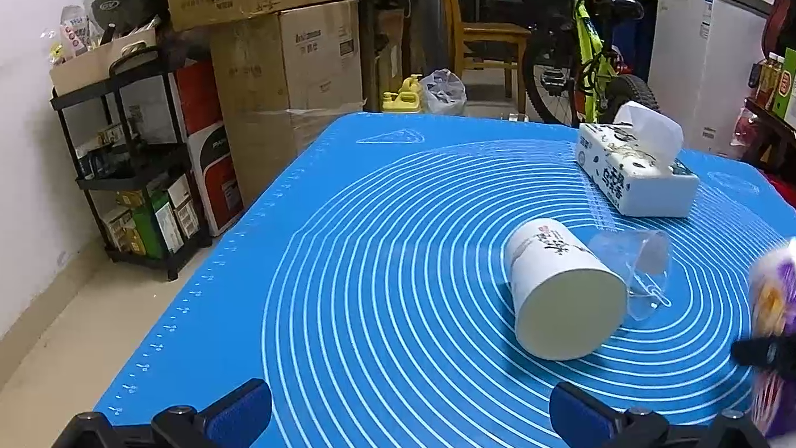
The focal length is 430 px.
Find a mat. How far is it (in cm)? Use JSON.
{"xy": [356, 253], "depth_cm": 33.7}
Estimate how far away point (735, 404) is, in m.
0.209
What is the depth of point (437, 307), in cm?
28.8
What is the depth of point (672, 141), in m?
0.328
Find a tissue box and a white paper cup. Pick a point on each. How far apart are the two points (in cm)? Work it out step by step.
Tissue box: pixel (637, 170), depth ≈ 34.7 cm
White paper cup: pixel (563, 293), depth ≈ 21.9 cm
Offset in the image plane ≈ 16.9 cm
Depth offset = 34.7 - 21.9 = 12.8 cm
Total distance = √(offset in the image plane² + depth offset²) = √(16.9² + 12.8²) = 21.2 cm
